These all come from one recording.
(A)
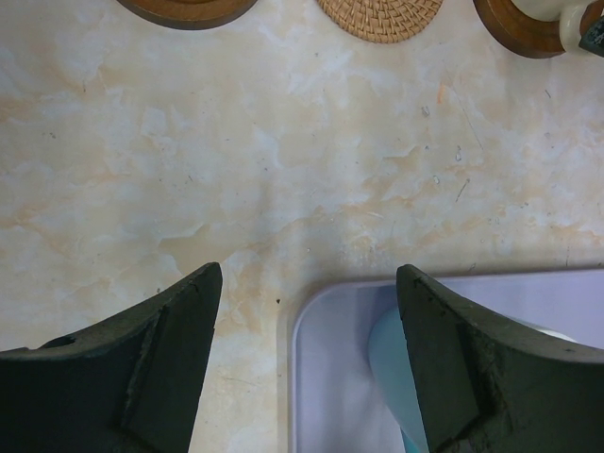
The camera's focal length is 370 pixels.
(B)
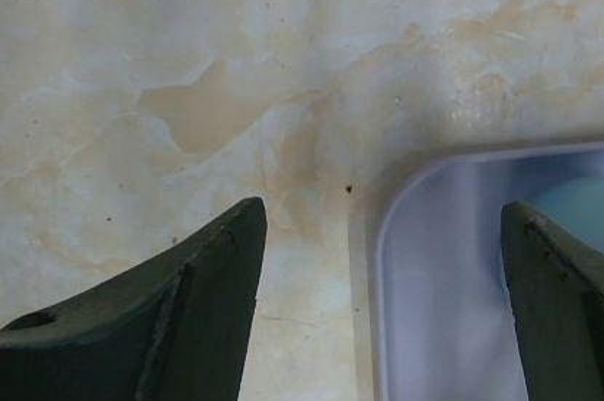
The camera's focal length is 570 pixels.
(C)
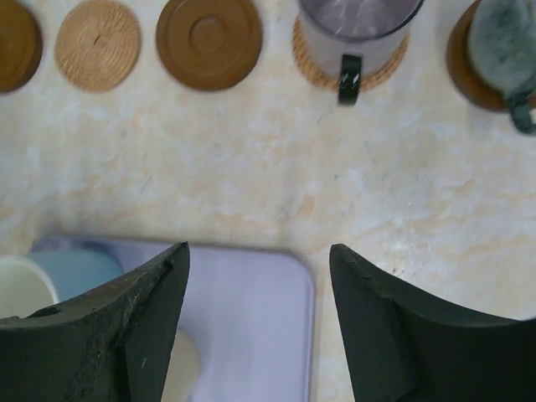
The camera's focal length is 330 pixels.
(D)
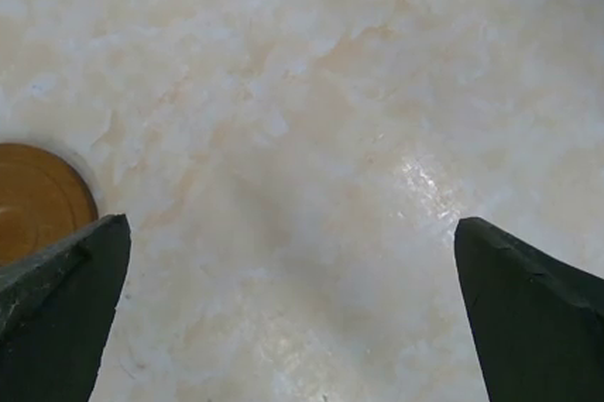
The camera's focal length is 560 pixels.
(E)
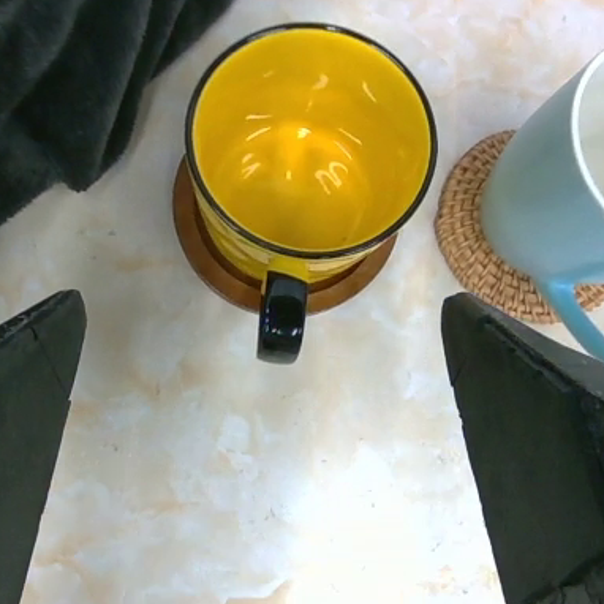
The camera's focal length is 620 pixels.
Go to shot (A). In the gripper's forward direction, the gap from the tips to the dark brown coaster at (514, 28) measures 191 millimetres.
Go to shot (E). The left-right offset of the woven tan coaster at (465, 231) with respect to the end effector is 98 millimetres right.
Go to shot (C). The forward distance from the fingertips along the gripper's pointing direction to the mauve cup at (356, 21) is 244 millimetres.
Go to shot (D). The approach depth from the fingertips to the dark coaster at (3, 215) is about 103 millimetres.
